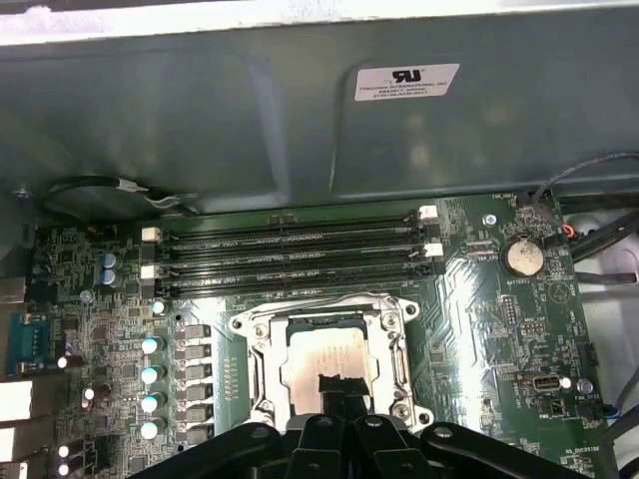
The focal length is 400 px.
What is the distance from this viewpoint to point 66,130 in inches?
5.35

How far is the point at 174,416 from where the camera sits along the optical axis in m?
0.206

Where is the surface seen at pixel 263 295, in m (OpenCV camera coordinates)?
(-0.031, 0.029, 0.220)

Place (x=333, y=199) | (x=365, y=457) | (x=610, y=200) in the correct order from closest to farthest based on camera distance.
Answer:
1. (x=365, y=457)
2. (x=333, y=199)
3. (x=610, y=200)

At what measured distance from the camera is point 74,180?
0.559 feet

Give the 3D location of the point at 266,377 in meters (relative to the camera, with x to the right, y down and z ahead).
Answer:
(-0.028, 0.070, 0.206)

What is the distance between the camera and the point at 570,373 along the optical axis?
0.697 feet

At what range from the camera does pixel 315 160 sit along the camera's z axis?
0.577 feet

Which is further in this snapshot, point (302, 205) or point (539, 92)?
point (302, 205)

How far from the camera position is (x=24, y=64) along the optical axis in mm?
100

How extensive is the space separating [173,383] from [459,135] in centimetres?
18.7

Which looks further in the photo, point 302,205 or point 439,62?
point 302,205

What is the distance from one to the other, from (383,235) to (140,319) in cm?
14.4

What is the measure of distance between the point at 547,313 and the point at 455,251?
61 millimetres

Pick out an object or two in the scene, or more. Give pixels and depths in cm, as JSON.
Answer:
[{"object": "motherboard", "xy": [488, 310], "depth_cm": 21.9}, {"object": "metal-framed socket", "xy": [252, 345], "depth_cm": 21.0}, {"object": "cpu", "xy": [327, 359], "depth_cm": 20.5}]

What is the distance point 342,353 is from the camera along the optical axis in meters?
0.206

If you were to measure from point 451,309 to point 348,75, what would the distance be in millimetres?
149

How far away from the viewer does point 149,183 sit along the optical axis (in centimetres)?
19.2
